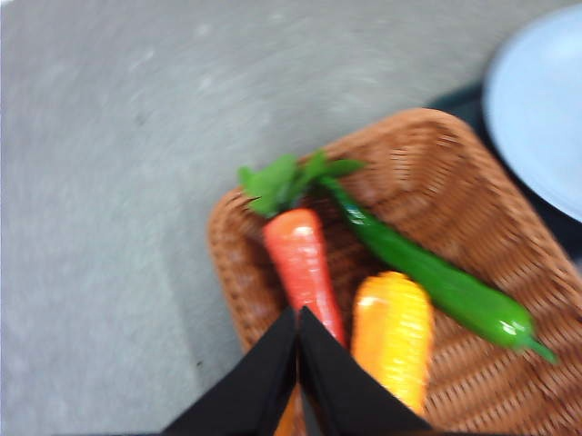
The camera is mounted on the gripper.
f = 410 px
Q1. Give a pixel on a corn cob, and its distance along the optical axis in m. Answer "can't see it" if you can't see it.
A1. x=394, y=335, 0.250 m

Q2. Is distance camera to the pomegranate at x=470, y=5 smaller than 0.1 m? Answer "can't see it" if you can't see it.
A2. can't see it

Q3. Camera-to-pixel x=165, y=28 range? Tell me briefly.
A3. Looks like 0.476 m.

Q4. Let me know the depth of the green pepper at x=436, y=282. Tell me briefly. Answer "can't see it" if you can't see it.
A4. 0.276 m or so.

